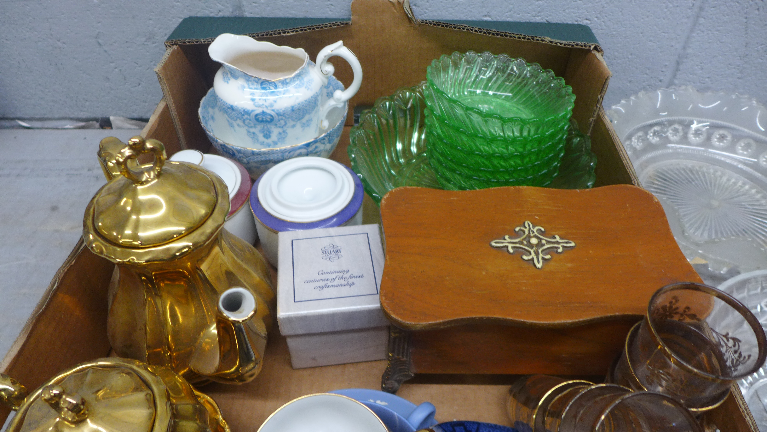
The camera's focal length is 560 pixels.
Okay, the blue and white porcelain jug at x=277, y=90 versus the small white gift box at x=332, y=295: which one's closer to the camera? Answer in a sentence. The nearer one is the small white gift box.
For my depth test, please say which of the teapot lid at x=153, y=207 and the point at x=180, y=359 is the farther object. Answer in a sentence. The point at x=180, y=359 is the more distant one.
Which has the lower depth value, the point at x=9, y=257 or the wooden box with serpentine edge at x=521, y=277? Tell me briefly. Closer: the wooden box with serpentine edge at x=521, y=277
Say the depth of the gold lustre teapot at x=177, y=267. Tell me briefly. About 15 in from the camera.
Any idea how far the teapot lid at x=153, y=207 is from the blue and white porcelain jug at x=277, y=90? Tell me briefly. Straight line: 9 in.
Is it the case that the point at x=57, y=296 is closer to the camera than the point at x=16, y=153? yep
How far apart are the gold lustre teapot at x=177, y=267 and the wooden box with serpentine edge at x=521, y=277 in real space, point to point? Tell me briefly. Best guess: 10 in.
